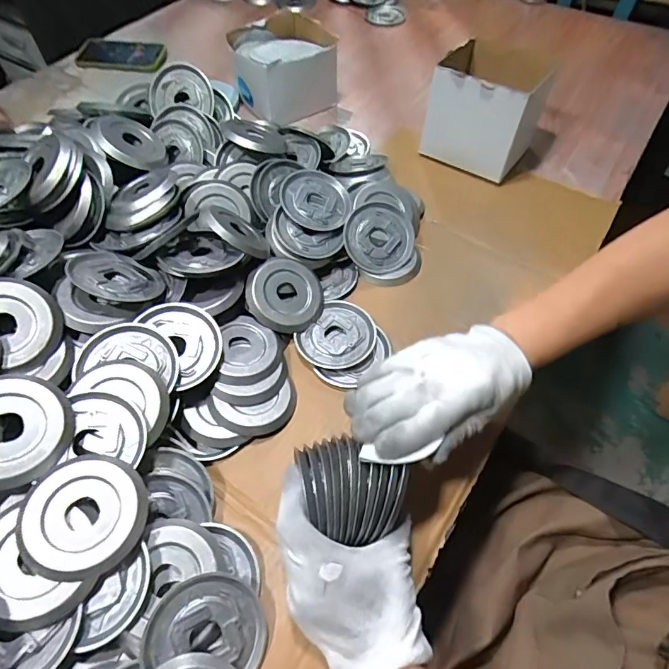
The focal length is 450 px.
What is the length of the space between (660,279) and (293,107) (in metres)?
0.630

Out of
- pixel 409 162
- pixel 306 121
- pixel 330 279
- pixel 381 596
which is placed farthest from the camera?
pixel 306 121

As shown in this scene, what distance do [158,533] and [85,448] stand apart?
0.303 feet

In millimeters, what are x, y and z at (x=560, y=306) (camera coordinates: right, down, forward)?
(189, -23, 377)

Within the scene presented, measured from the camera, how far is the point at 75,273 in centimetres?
42.1

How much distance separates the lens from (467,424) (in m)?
0.359

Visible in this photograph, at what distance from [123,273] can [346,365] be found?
243mm

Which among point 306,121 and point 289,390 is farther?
point 306,121

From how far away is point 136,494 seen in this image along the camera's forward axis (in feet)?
1.126

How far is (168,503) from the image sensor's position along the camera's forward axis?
14.87 inches

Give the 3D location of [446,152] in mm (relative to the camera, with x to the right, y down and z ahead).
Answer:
(163, -265, 658)

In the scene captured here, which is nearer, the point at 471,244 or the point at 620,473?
the point at 471,244

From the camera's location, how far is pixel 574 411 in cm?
131.6

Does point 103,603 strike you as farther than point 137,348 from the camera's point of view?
No

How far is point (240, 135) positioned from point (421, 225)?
0.833 ft

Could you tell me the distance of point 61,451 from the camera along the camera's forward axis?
35.0 centimetres

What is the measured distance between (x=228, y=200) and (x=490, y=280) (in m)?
0.331

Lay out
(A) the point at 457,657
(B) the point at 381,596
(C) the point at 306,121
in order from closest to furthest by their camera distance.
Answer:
(B) the point at 381,596, (A) the point at 457,657, (C) the point at 306,121

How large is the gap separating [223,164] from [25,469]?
39.7cm

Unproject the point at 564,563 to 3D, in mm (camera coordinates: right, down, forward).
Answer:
(220, 220, 433)

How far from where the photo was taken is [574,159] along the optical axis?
701 mm

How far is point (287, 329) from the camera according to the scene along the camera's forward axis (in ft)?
1.570

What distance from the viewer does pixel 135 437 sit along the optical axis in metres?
0.371
